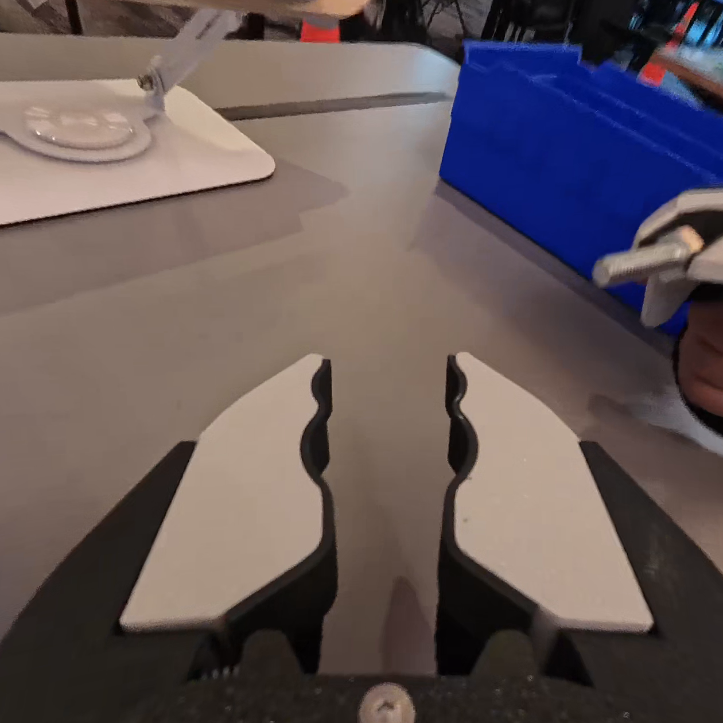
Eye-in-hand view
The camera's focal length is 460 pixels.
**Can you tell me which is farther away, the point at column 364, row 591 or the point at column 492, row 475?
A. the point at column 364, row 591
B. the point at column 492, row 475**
A

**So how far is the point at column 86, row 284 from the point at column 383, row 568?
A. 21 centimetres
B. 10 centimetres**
A

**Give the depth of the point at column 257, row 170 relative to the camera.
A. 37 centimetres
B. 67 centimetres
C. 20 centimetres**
A

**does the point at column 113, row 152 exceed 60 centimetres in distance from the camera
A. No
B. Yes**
A

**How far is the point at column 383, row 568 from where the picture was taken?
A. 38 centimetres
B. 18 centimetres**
B

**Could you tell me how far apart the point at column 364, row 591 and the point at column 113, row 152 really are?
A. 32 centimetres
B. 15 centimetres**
A

